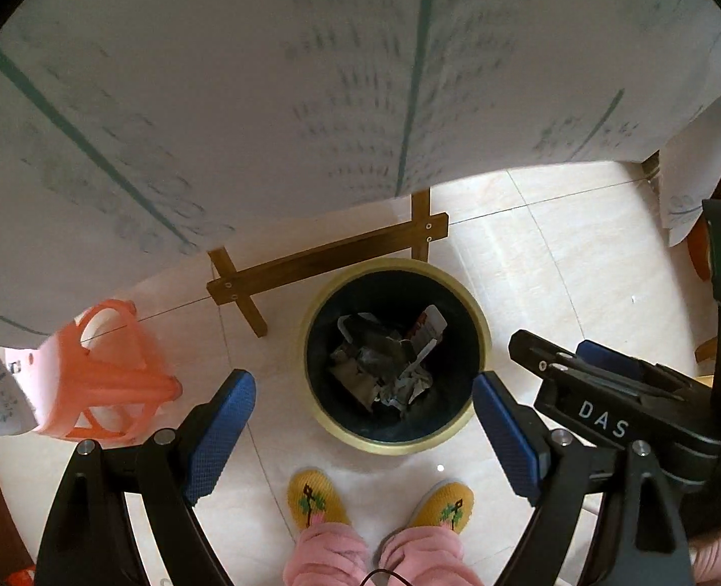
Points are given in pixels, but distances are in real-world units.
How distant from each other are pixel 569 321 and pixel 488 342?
1.387 feet

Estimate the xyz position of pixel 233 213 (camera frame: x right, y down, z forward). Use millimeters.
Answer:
(-46, -28, 103)

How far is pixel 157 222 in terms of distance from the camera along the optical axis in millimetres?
89

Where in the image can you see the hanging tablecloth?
(272, 94)

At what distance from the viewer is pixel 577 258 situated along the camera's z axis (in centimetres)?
67.3

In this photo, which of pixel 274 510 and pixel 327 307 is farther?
pixel 274 510

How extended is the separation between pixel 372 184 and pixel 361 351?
43.4cm

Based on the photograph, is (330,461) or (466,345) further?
(330,461)

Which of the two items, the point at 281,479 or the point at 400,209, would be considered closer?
the point at 281,479

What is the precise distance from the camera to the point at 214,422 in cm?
8.3

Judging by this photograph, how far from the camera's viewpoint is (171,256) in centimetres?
11.3

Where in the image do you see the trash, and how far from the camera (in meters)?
(385, 362), 0.507 meters

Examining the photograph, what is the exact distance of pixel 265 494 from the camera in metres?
0.53

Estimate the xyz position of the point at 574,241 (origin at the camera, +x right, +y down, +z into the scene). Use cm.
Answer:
(57.1, -13.7, 68.7)

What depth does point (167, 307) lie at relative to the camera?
0.63 metres

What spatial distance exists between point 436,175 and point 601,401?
113mm

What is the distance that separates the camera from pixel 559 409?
0.10 metres

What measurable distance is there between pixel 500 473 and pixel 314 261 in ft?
1.91

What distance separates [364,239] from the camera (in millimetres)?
517
